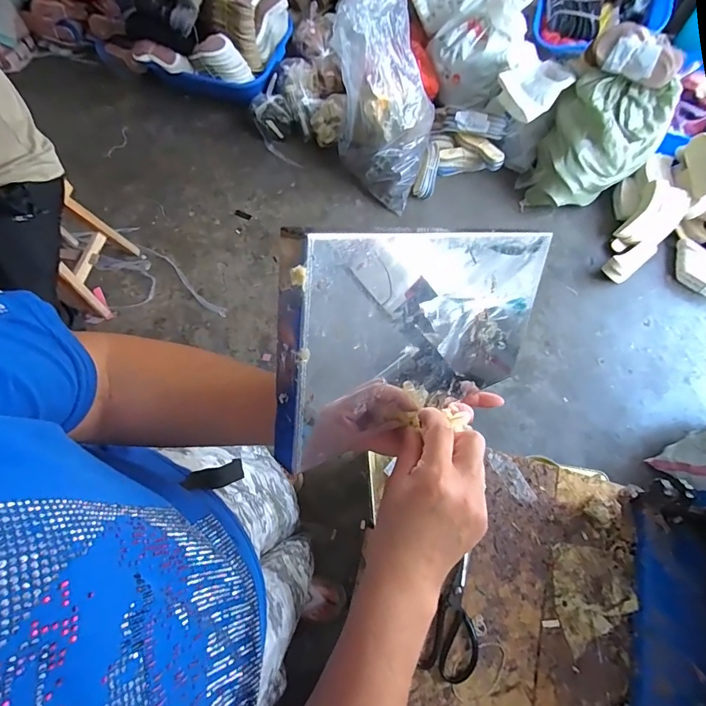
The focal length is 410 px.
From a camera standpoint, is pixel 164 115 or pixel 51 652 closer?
pixel 51 652

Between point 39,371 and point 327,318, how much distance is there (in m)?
0.178

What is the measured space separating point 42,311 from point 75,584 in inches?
7.98

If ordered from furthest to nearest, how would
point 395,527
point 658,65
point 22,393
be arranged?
point 658,65
point 395,527
point 22,393

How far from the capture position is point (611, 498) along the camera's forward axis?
0.647 m

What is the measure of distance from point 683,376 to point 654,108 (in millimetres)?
979

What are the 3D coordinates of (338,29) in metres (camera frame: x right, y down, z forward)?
(-0.045, -1.004, 1.277)

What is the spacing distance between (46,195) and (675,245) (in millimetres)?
2152

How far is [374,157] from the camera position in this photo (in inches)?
61.40

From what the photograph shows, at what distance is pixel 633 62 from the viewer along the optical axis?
1.389 metres

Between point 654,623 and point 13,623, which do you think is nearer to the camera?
point 13,623

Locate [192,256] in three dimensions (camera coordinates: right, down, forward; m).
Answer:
(-0.633, -0.383, 1.626)

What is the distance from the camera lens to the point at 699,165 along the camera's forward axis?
5.218ft

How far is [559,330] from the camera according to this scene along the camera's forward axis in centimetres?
153.2

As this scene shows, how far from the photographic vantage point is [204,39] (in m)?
1.697

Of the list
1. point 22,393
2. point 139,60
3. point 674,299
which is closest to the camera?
point 22,393

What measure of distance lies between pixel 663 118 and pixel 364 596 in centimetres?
196.8

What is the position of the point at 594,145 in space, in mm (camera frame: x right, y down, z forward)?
(879, -756, 1498)

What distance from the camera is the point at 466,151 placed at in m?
1.748

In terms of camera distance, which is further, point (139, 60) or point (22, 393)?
point (139, 60)

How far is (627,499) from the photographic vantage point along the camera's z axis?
25.36 inches

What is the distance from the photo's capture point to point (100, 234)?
4.758 ft

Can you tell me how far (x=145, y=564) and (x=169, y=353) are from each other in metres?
0.175
